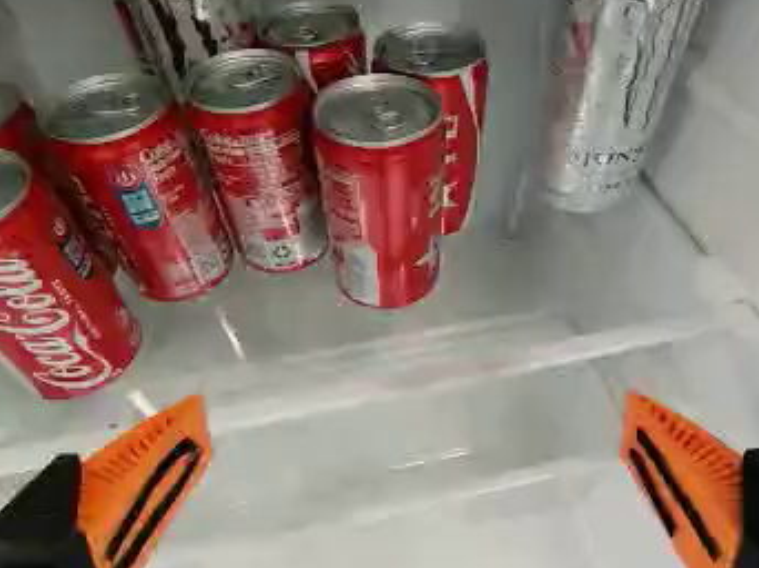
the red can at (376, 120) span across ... 2.0 in.
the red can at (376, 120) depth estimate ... 8.4 in.
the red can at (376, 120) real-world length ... 4.3 in.
